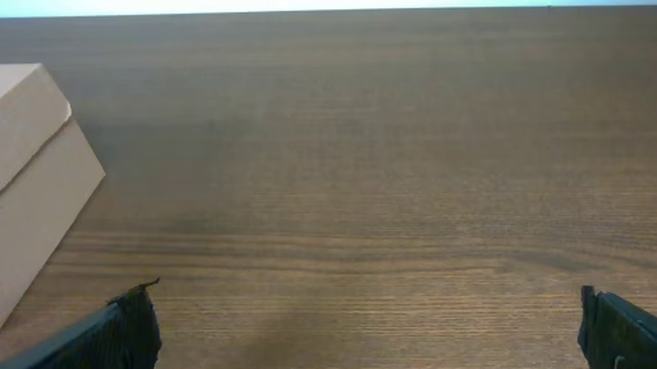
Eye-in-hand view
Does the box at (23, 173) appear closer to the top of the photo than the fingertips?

Yes.

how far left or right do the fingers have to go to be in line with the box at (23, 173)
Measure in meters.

0.213 meters left.

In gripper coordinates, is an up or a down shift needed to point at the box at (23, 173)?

Go down.

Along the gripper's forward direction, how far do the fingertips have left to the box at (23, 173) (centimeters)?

It's 16.1 centimeters.

